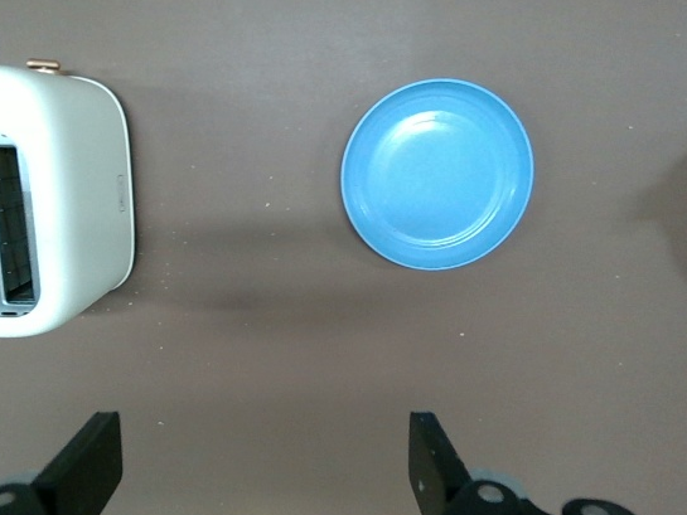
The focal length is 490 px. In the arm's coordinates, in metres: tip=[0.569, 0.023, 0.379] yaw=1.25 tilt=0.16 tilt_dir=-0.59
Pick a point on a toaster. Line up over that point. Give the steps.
Toaster: pixel (37, 131)
Spot straight below the gripper: (302, 209)
Error right in the image ≈ -0.197 m
Error up in the image ≈ 0.094 m
Image right, in the arm's axes = (cos(yaw), sin(yaw)) = (cos(1.25), sin(1.25)) = (0.315, 0.949)
Image up, in the arm's axes = (-sin(yaw), cos(yaw)) = (-0.949, 0.315)
Move = error right * image right + error up * image up = -0.197 * (0.315, 0.949) + 0.094 * (-0.949, 0.315) = (-0.151, -0.157) m
Target = tip + move = (0.569, 0.023) + (-0.151, -0.157) = (0.418, -0.134) m
Distance to move = sqrt((-0.151)^2 + (-0.157)^2) = 0.218 m
Lined up already (within 0.02 m)? 0.218 >= 0.02, so no
